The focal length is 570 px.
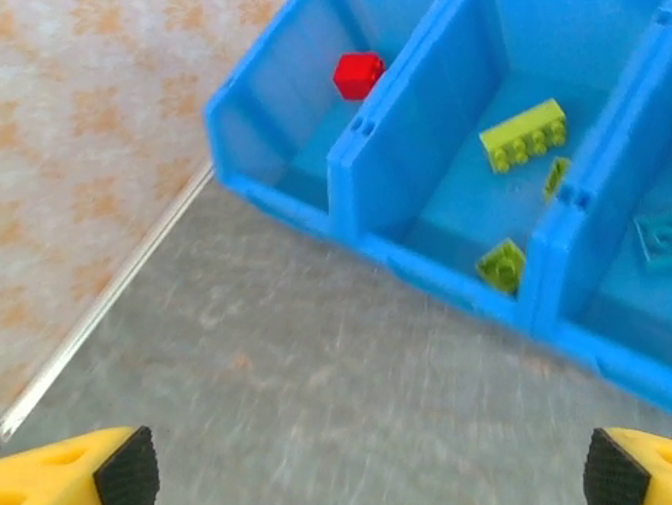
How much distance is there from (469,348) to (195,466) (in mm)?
235

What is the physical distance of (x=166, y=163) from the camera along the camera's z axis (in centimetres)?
65.7

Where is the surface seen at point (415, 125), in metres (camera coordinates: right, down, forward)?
(0.059, -0.094, 0.420)

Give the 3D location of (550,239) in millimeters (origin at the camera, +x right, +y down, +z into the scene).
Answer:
(117, -7, 302)

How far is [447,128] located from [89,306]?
452 mm

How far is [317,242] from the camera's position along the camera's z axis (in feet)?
1.66

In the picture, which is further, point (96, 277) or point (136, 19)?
point (96, 277)

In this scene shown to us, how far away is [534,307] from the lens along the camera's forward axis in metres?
0.33

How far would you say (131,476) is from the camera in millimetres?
88

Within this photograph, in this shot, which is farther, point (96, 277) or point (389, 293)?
point (96, 277)

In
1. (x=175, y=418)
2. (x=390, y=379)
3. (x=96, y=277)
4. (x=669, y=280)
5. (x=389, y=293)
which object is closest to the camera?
(x=669, y=280)

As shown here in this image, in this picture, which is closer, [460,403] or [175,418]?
[460,403]

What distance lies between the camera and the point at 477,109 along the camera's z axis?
18.90 inches

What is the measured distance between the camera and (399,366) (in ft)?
1.40

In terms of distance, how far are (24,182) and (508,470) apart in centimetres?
49.4

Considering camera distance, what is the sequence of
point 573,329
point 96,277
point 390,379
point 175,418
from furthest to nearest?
point 96,277, point 175,418, point 390,379, point 573,329

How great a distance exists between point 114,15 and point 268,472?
17.25 inches

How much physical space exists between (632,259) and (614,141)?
0.365 feet

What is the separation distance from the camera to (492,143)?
0.43 m

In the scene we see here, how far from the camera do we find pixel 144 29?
57.4 centimetres

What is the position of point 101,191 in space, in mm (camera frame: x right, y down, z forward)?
(-248, -65, 613)

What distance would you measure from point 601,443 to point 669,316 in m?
0.33

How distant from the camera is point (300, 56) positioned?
51.6 cm
